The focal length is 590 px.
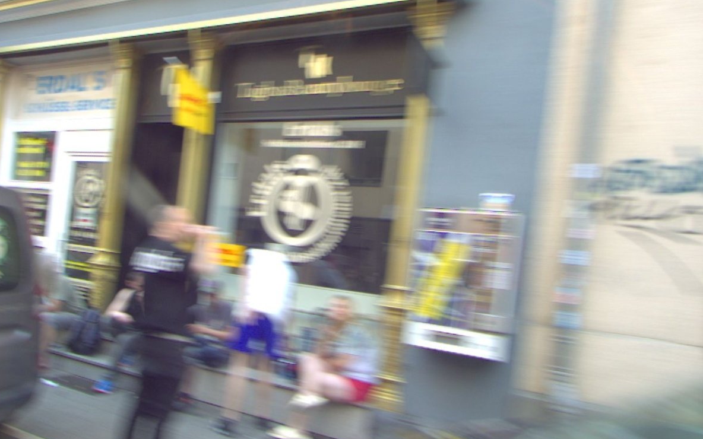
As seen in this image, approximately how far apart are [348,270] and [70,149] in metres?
4.65

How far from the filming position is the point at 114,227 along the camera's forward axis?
6371 mm

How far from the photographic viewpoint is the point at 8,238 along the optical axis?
3.51 metres

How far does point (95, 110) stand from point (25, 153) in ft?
4.72

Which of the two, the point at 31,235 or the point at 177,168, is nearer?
the point at 31,235

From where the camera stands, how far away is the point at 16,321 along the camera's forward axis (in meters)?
3.52

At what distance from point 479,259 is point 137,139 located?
4189 mm

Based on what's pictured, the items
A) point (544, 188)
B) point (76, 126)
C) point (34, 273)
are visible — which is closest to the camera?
point (34, 273)

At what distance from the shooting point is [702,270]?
416 cm

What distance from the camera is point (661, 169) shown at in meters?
4.32

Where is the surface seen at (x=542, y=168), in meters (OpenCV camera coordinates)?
(1.38, -0.34, 4.57)

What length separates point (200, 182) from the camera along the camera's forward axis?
597cm

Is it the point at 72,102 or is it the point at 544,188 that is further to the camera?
the point at 72,102

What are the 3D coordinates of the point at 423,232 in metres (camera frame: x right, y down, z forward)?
(0.53, 0.10, 4.57)

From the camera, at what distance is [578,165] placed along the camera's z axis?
4517mm

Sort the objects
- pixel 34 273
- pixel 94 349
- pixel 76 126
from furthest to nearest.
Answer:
pixel 76 126 > pixel 94 349 > pixel 34 273

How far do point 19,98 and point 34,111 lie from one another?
1.22ft

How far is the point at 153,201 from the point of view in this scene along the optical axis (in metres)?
6.83

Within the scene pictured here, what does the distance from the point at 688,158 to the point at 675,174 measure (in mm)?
128

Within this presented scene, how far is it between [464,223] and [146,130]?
407 cm

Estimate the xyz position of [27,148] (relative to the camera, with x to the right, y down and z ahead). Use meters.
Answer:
(-4.57, -0.98, 7.87)

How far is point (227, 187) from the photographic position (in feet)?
20.9

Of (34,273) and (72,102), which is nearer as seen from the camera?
(34,273)
